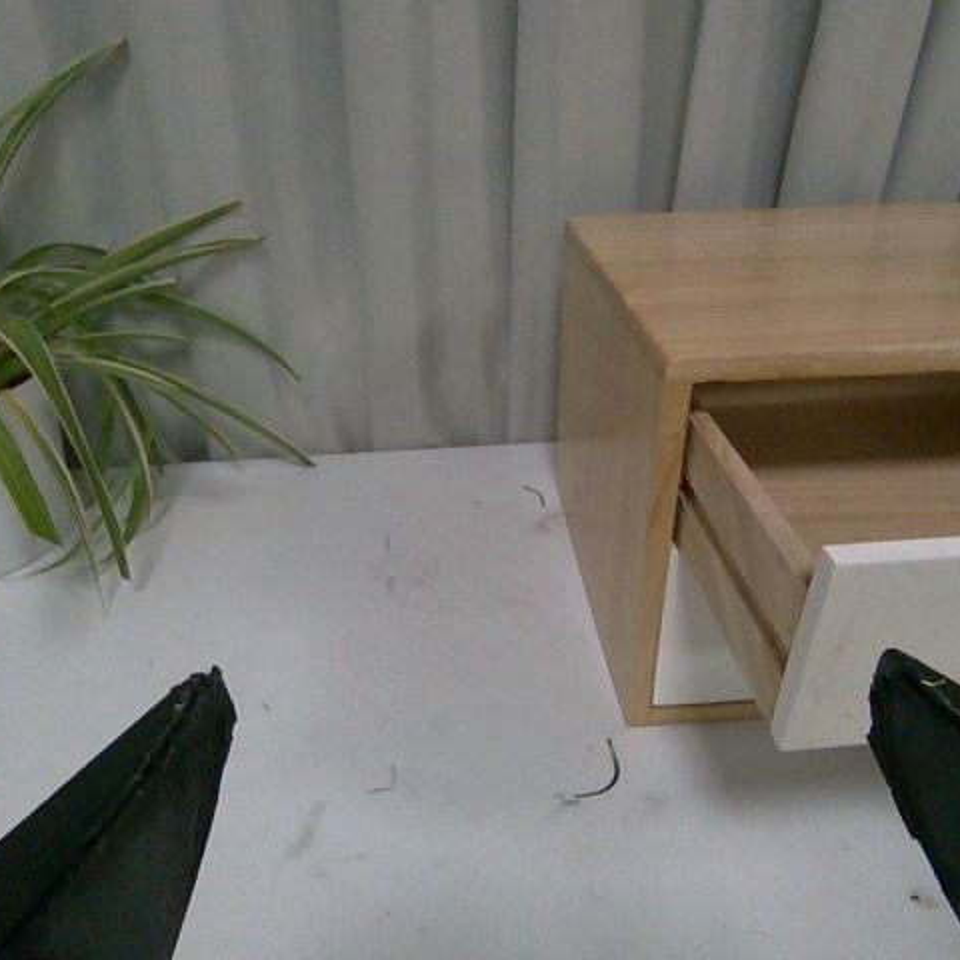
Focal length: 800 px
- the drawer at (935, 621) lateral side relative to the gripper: Right
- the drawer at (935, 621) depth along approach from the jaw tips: 9.9 cm
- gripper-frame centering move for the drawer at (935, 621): 12.8 cm right; 7.5 cm down
